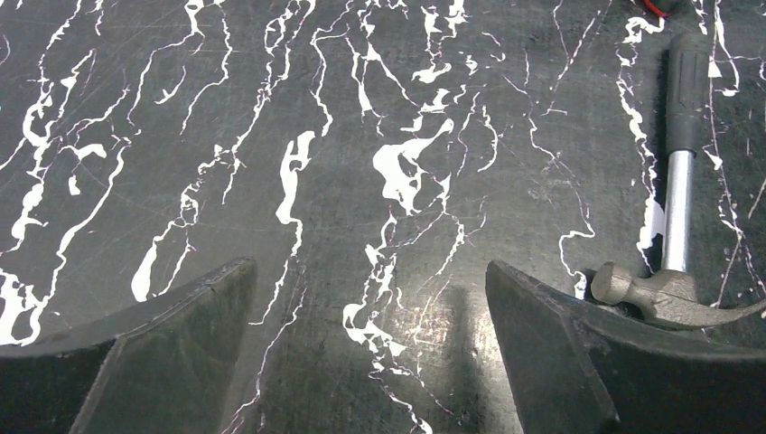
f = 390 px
The left/right displacement of the small hammer located at (660, 294) relative to the tool tip is 0.12 m right.
